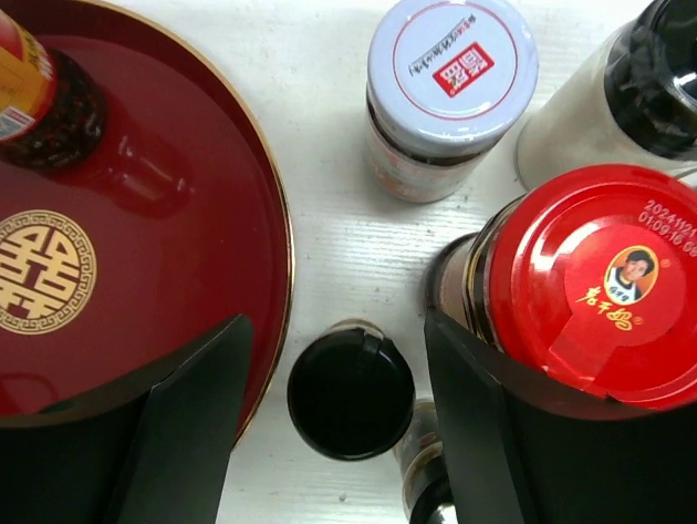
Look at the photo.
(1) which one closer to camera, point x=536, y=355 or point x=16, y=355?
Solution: Point x=536, y=355
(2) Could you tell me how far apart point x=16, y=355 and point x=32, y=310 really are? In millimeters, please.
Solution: 26 mm
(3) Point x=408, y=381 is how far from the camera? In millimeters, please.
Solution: 138 mm
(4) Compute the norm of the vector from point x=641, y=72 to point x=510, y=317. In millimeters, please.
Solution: 102 mm
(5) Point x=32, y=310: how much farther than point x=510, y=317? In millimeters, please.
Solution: 136 mm
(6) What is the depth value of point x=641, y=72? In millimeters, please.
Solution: 142 mm
